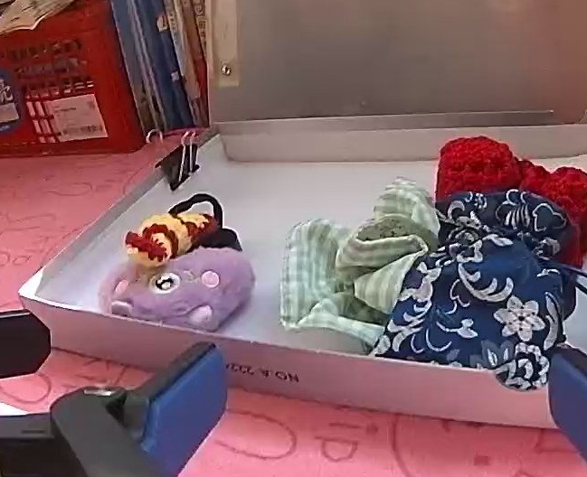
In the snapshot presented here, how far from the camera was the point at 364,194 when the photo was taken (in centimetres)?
42.2

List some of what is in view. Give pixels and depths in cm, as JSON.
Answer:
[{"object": "purple plush", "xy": [184, 287], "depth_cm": 31.7}, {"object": "shallow silver box", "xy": [347, 382], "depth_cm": 26.1}, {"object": "green gingham pouch", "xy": [353, 266], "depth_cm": 29.3}, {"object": "blue floral pouch", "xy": [483, 295], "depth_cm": 25.4}]

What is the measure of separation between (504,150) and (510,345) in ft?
0.360

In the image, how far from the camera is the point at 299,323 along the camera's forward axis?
282 mm

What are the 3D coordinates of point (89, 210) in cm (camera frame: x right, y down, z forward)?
(-15.9, -2.0, 50.5)

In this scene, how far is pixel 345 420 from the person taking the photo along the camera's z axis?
0.268 meters

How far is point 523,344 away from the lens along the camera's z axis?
241 mm

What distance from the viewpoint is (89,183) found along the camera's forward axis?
21.76 inches

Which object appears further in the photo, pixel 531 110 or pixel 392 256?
pixel 531 110

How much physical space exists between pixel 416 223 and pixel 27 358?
0.570 ft

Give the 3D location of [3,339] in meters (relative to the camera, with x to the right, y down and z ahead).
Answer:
(-0.093, 0.032, 0.199)

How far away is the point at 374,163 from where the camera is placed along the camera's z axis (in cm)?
45.7

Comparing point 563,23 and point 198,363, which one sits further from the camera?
point 563,23

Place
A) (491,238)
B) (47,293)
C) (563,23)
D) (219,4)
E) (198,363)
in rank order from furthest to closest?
(219,4) > (563,23) > (47,293) > (491,238) > (198,363)

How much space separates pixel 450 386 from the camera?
0.239 metres

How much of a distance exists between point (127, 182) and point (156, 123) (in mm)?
85

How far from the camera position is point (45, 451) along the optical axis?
0.285 ft

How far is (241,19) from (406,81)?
0.141m
